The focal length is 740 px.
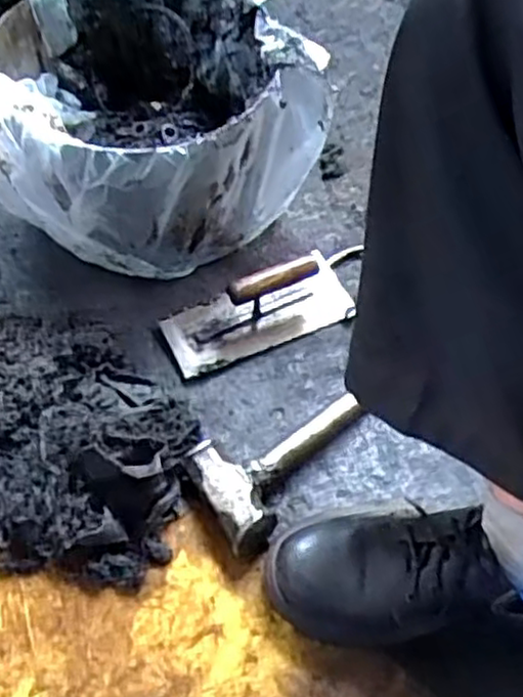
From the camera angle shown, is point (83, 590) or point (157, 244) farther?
point (157, 244)

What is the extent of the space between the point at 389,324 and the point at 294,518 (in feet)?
0.791

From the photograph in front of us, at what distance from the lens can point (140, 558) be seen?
0.628m

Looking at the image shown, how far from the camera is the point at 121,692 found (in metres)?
0.589

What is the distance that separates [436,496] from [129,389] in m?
0.300

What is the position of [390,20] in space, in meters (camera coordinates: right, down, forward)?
(0.185, -0.469, 1.036)

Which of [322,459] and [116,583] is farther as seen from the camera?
[322,459]

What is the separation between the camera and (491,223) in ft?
1.333

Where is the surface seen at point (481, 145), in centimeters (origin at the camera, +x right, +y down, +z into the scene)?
(11.3, -10.4, 37.3)

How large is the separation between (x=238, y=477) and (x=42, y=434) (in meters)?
0.173

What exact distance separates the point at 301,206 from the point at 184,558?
0.423 m

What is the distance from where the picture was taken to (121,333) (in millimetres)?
741

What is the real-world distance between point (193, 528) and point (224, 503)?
47 millimetres

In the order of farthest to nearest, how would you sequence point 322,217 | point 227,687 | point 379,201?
point 322,217 → point 227,687 → point 379,201

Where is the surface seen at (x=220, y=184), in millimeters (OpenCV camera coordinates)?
(-40, -159, 711)

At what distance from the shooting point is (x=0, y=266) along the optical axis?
0.809 metres

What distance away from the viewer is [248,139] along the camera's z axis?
2.261 ft

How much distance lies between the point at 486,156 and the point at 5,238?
0.604 m

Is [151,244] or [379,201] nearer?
[379,201]

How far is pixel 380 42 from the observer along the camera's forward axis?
1.014 m

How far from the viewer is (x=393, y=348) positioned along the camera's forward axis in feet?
1.682

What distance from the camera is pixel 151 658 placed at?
23.64 inches

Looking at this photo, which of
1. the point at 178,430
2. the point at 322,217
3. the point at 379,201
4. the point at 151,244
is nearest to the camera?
the point at 379,201
